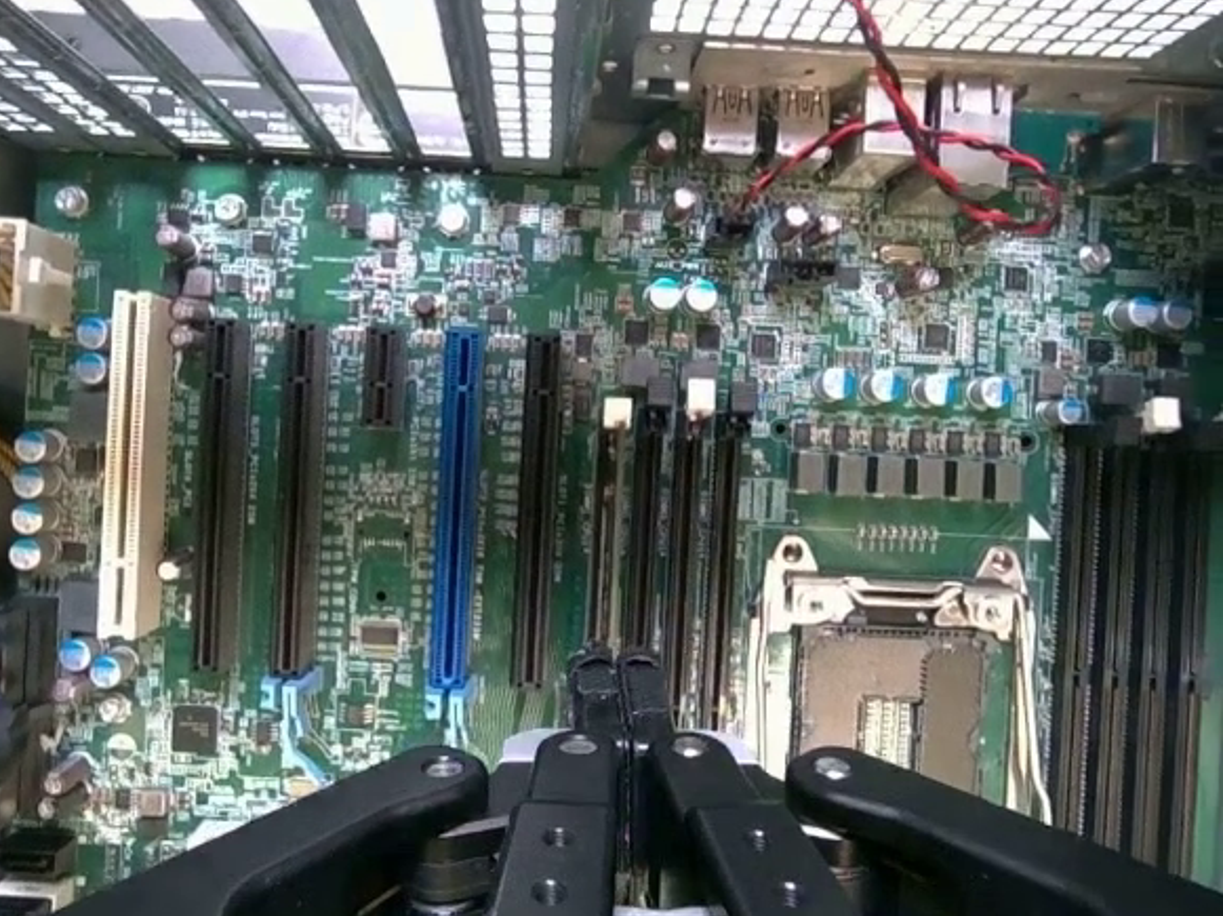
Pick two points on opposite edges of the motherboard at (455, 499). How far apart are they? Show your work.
Real span: about 27.1 cm
Opposite edges: (20, 526), (1064, 463)
Span in the image = sqrt((1064 - 20)^2 + (526 - 463)^2) = 1046 px
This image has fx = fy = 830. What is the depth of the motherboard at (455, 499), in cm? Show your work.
Distance from the camera = focal length * real span / span in the image = 830 * 27.1 / 1046 = 21.5 cm
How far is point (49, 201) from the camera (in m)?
0.214
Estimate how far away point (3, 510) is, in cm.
21.4
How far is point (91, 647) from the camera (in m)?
0.210
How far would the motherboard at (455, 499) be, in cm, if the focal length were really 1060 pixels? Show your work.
Distance from the camera = focal length * real span / span in the image = 1060 * 27.1 / 1046 = 27.5 cm
